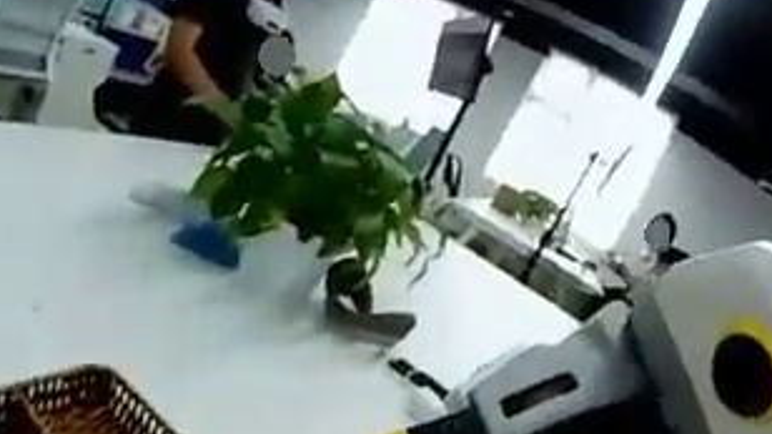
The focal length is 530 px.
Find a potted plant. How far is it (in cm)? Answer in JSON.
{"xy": [304, 166], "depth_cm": 68.7}
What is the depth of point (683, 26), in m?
2.672
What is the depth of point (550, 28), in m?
5.071
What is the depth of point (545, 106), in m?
5.167
